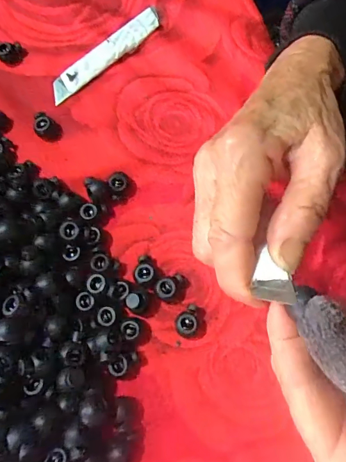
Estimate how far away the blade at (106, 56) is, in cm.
29.9
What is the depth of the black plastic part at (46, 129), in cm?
28.0
